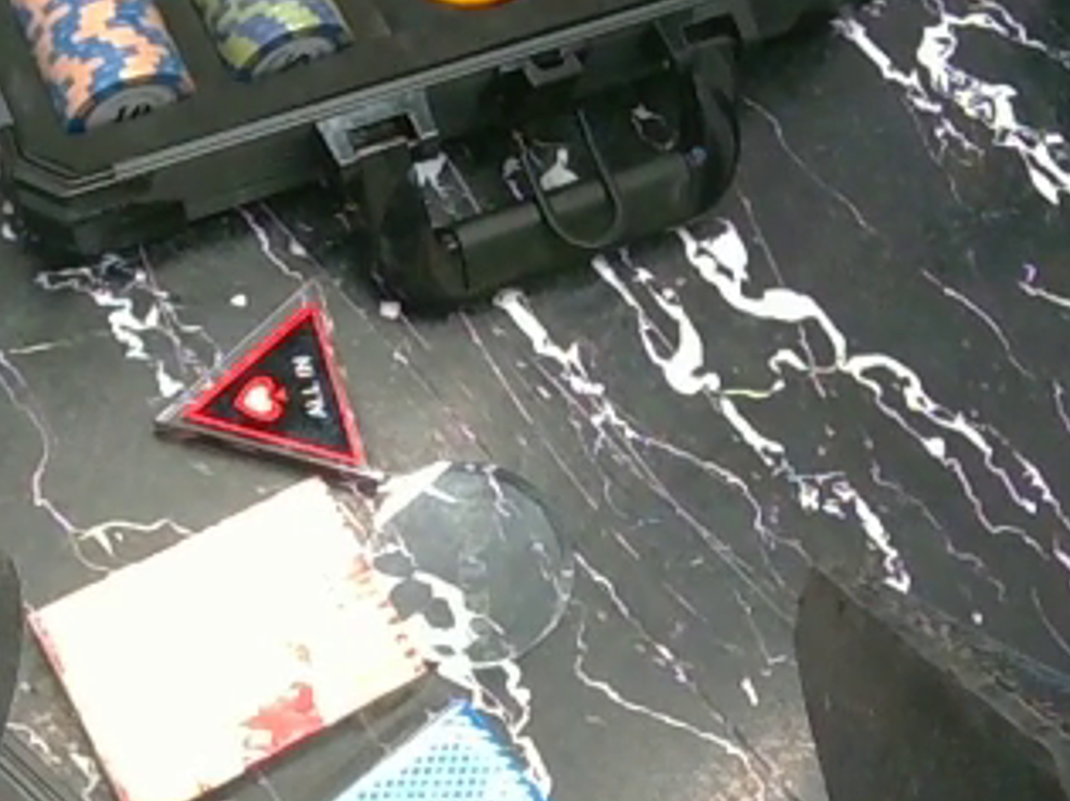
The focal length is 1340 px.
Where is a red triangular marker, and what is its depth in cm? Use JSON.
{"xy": [280, 398], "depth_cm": 41.1}
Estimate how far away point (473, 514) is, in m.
0.413
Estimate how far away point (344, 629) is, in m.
0.376
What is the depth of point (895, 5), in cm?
52.2
